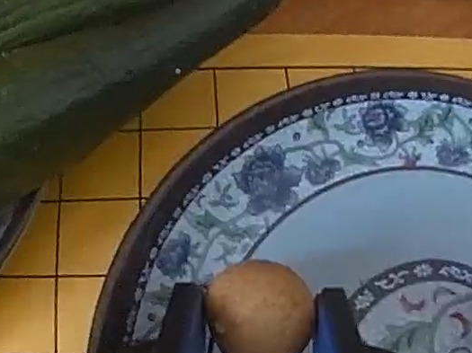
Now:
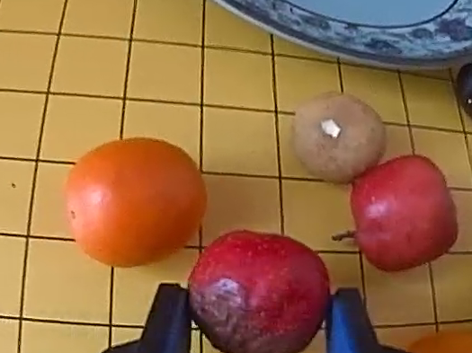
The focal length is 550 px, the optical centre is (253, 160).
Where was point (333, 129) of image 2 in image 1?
out of view
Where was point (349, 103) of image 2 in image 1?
out of view
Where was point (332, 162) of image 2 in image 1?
out of view
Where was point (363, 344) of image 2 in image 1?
on the gripper
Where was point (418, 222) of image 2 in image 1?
out of view
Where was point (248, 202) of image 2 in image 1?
out of view
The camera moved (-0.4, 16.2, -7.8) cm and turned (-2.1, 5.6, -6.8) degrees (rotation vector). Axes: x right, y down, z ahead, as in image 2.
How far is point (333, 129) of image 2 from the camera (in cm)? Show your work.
Same point in image 1: out of view, so can't triangulate
Depth by eye ≈ 14.8 cm
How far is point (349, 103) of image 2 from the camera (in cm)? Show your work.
Same point in image 1: out of view, so can't triangulate
Depth by eye ≈ 15.1 cm
